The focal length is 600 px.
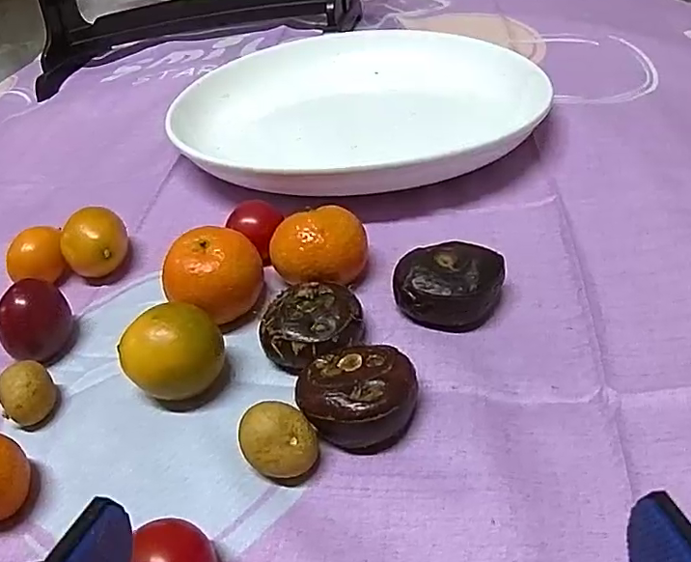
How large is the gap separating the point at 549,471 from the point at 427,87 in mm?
330

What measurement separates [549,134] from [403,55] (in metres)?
0.161

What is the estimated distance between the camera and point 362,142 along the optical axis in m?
0.368

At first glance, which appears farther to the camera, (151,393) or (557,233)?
(557,233)

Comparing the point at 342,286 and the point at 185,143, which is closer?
the point at 342,286

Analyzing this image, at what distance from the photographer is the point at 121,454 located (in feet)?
0.687

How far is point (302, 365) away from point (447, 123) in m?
0.221

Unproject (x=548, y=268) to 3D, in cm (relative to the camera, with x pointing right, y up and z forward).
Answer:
(9.3, 0.6, 26.2)

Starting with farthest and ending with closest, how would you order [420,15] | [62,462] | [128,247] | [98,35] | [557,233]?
[98,35] > [420,15] > [128,247] > [557,233] > [62,462]

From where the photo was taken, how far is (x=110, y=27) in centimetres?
61.7

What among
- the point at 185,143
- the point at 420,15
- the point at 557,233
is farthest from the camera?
the point at 420,15

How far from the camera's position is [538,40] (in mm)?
484

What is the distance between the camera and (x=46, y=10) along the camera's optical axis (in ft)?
1.908

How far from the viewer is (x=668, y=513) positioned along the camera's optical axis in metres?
0.087

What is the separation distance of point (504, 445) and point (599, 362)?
5.5 cm

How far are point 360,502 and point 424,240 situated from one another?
0.475ft

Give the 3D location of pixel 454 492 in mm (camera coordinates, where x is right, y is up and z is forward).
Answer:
(35, -68, 180)

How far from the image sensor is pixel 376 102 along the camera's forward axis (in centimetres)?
41.8

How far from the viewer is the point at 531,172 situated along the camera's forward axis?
0.331 meters

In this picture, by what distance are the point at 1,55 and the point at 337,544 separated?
1545 millimetres

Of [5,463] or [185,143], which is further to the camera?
[185,143]

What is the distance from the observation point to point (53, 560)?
0.080m

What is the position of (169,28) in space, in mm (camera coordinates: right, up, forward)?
(-200, 286, 609)
